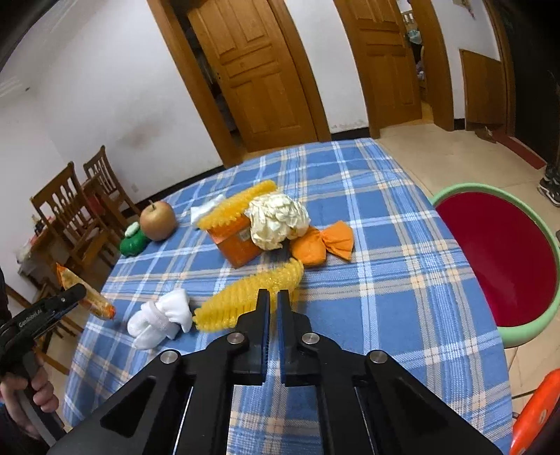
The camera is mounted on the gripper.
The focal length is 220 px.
Query: Which one is deeper in the image, the spot at pixel [287, 233] or the spot at pixel [138, 281]?
Result: the spot at pixel [138, 281]
Query: The spot at pixel [110, 220] and the spot at pixel [133, 362]: which is further from the camera?
Result: the spot at pixel [110, 220]
Query: At what distance from the camera does the spot at pixel [189, 64] appear?
Result: 123 cm
Query: What depth would a depth sensor at the camera report for the spot at pixel [407, 85]?
Result: 148 cm
Query: please estimate depth for the spot at pixel [141, 99]
Result: 134 cm
Query: How far do you reckon the spot at pixel [189, 64] is from the spot at pixel [287, 233]?
Result: 189 cm
